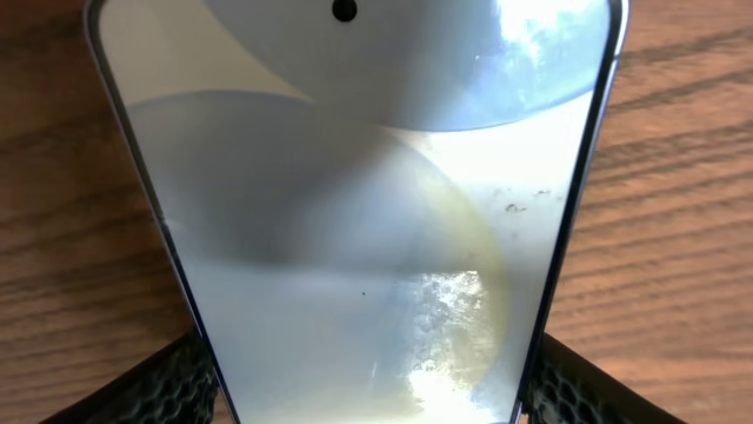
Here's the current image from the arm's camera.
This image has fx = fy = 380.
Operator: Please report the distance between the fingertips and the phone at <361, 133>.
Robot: 59 millimetres.
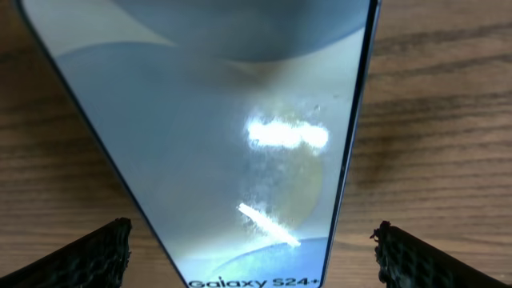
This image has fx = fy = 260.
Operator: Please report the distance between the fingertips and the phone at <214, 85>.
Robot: 59 millimetres.
